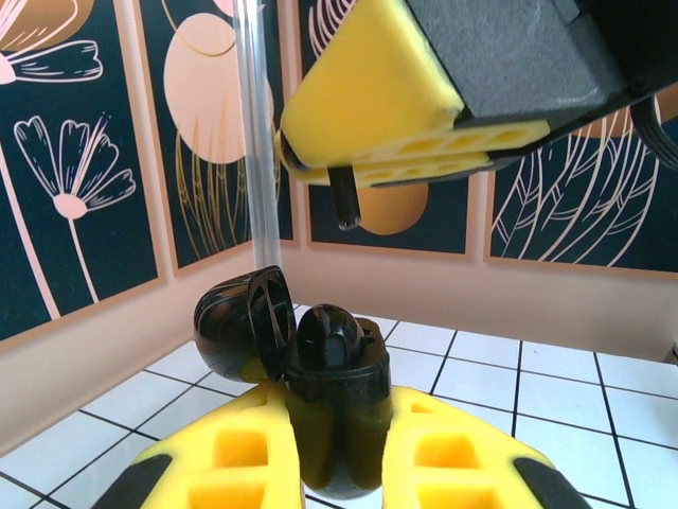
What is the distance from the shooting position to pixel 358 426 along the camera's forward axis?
0.073 meters

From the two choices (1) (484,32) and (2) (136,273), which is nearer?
(1) (484,32)

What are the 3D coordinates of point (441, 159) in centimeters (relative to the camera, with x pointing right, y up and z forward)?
(3.0, 2.8, 12.1)

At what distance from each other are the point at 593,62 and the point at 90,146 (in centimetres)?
59.8

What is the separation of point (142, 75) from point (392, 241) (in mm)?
489

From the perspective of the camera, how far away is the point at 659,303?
62.8 cm

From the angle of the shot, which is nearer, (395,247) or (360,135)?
(360,135)

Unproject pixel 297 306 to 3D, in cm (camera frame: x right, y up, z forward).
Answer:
(-7.9, -9.9, 83.0)

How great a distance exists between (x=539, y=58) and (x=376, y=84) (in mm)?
35

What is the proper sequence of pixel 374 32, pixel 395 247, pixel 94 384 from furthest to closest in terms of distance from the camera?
pixel 395 247, pixel 94 384, pixel 374 32

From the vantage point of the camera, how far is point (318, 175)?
112mm

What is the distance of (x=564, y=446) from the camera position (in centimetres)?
43.5

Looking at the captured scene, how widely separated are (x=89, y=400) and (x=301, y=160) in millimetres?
605

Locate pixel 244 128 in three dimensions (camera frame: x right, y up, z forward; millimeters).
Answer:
(-182, 251, 822)

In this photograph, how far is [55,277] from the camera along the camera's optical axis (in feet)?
1.699

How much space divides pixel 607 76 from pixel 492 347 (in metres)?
0.600

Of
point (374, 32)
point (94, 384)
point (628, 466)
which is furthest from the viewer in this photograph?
point (94, 384)

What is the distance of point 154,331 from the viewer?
0.664m

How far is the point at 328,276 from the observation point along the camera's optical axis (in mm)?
867

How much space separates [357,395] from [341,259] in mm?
774

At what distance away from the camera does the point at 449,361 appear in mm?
608

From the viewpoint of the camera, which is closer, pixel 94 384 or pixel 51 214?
pixel 51 214

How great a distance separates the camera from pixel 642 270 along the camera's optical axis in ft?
2.055
